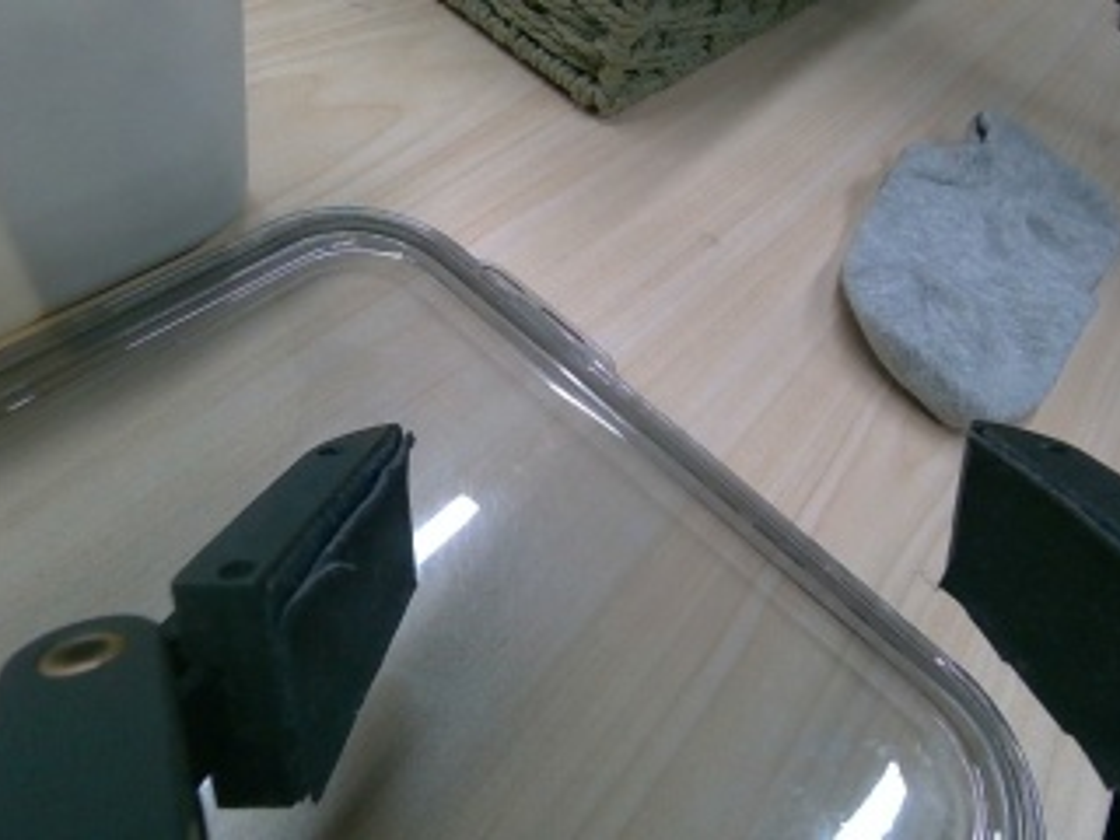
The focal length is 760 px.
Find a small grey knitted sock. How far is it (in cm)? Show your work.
Pixel: (981, 253)
Opposite edges: (868, 211), (1079, 328)
Size in the image = sqrt((1079 - 868)^2 + (328 - 211)^2) = 241 px
Real size ≈ 7.1 cm
Distance from the camera = focal length * real size / size in the image = 760 * 7.1 / 241 = 22.4 cm
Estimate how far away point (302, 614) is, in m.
0.065
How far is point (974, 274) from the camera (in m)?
0.239
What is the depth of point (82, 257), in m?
0.139
